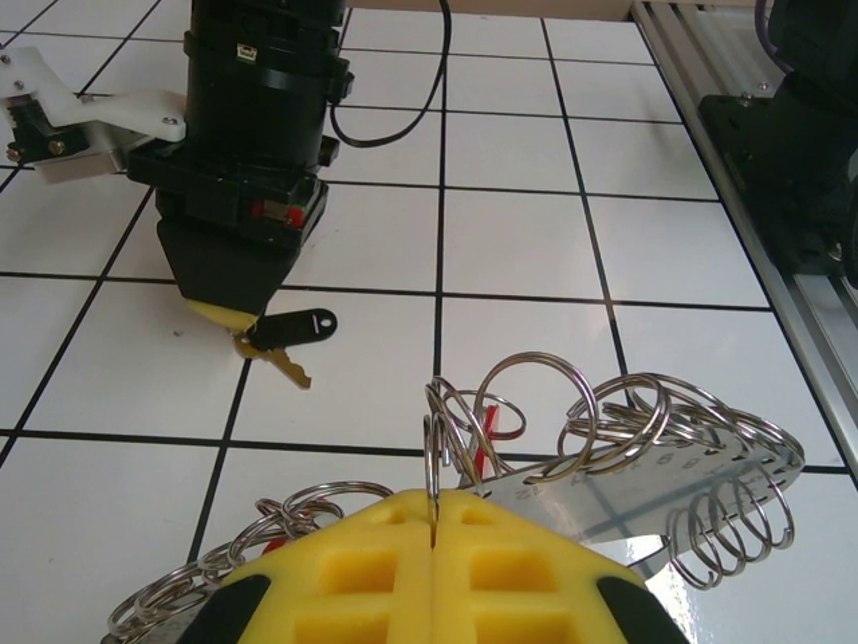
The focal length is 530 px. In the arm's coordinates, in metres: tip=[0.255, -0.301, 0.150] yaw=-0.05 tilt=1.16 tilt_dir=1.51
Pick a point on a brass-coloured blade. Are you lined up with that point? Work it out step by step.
Brass-coloured blade: pixel (287, 366)
Spot straight below the gripper: below the image
Offset right in the image ~ -0.072 m
Offset up in the image ~ 0.127 m
Image right, in the arm's axes = (cos(yaw), sin(yaw)) = (cos(-0.05), sin(-0.05)) = (0.999, -0.050)
Image up, in the arm's axes = (-sin(yaw), cos(yaw)) = (0.050, 0.999)
Move = offset right * image right + offset up * image up = -0.072 * (0.999, -0.050) + 0.127 * (0.050, 0.999) = (-0.066, 0.130) m
Target = tip + move = (0.255, -0.301) + (-0.066, 0.130) = (0.189, -0.171) m
Length of the move = sqrt((-0.066)**2 + 0.130**2) = 0.146 m
Lined up (within 0.02 m)? 0.146 >= 0.02, so no
